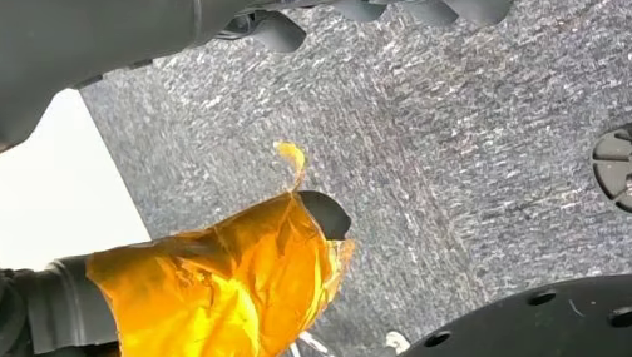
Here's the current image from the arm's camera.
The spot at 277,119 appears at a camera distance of 1.091 m.
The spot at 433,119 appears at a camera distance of 0.827 m.
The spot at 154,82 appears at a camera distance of 1.359 m.
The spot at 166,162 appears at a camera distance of 1.441 m.
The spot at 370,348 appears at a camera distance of 1.124 m.
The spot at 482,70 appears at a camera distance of 0.737 m.
